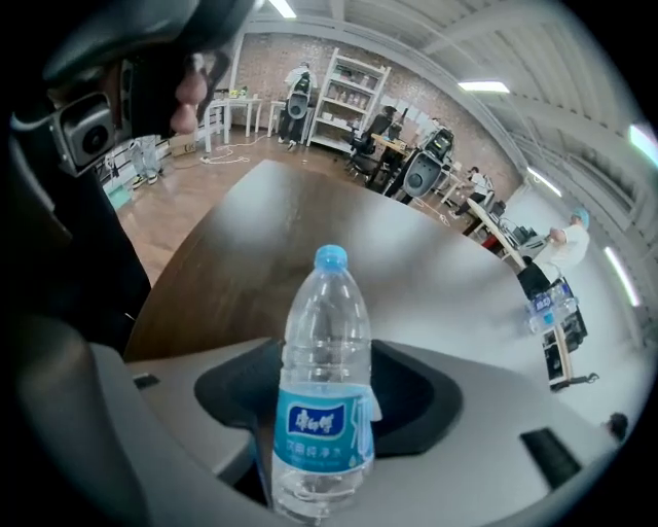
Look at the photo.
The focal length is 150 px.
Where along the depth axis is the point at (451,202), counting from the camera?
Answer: 398.5 centimetres
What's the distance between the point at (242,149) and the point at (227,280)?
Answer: 322.2 centimetres
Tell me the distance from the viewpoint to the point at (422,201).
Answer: 295.8 centimetres
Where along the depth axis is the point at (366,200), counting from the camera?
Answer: 33.5 centimetres
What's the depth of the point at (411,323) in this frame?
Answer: 18.7 centimetres
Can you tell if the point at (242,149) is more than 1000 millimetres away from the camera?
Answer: yes
